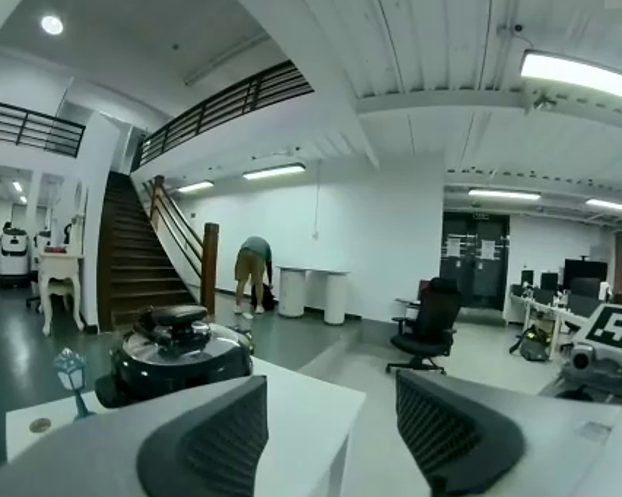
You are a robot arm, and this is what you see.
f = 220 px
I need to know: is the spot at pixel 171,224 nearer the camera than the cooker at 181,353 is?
No

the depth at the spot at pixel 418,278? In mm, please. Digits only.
2840

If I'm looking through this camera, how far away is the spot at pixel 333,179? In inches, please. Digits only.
139.9

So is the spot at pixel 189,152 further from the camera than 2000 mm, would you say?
Yes

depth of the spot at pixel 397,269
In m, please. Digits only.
2.980

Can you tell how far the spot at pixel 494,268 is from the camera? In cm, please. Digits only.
431.3

